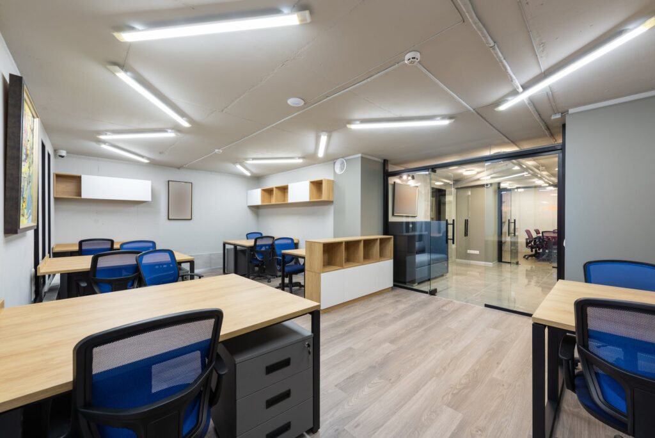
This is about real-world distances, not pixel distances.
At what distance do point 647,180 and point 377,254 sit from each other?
3.31m

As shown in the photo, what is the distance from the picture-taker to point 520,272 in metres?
5.63

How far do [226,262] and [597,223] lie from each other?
670 centimetres

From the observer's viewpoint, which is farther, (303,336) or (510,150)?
(510,150)

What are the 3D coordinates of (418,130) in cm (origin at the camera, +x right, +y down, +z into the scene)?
(130, -127, 368)

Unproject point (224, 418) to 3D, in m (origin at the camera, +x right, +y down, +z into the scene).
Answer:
(-0.60, 1.15, 1.48)

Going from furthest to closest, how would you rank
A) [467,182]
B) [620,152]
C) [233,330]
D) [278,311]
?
[467,182]
[620,152]
[278,311]
[233,330]

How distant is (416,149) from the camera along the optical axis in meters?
4.69

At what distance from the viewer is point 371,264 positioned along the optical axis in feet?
14.6

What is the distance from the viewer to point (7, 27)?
1746 millimetres

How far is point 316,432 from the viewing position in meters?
1.67

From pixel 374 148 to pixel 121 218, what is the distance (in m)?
5.80

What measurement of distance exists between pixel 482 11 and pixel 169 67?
7.87 feet

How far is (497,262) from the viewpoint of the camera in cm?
543

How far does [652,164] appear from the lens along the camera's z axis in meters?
2.56

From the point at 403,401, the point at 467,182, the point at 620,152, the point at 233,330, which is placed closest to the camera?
the point at 233,330

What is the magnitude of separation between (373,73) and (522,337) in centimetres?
333

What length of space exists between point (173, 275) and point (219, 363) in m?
2.10

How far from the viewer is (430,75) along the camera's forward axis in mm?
2281

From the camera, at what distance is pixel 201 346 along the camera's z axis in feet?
3.47

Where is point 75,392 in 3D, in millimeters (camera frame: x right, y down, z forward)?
(-797, 548, 810)

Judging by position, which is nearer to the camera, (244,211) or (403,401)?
(403,401)

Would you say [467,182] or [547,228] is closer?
[547,228]
